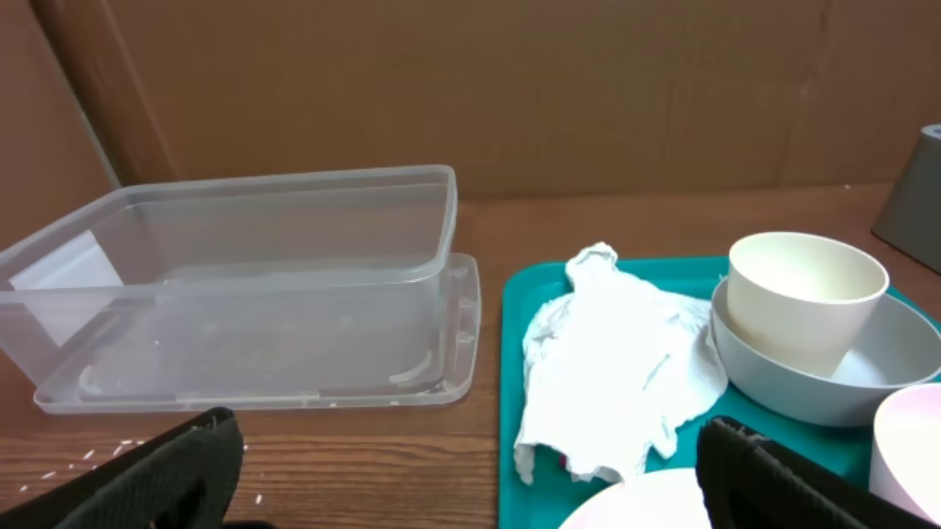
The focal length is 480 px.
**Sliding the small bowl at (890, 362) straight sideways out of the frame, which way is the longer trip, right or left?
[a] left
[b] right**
a

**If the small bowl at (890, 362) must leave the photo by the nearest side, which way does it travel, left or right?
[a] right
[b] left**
a

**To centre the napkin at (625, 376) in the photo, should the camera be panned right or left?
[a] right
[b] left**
a

